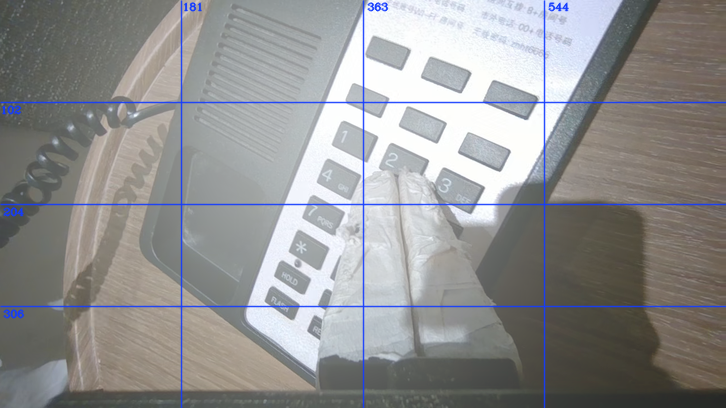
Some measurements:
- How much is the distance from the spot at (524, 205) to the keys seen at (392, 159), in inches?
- 1.8 inches
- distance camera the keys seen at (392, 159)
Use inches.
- 5.0 inches
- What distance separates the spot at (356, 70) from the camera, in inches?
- 5.2 inches
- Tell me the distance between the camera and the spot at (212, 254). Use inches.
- 6.6 inches
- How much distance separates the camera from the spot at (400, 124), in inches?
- 5.0 inches
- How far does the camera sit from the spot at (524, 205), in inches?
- 4.4 inches
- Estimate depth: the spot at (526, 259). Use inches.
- 5.6 inches
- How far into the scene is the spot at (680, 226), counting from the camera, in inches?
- 4.9 inches
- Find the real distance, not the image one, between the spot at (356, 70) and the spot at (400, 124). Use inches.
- 1.0 inches
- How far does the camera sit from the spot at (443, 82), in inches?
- 4.7 inches
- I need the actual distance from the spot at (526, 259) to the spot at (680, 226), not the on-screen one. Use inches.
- 2.0 inches
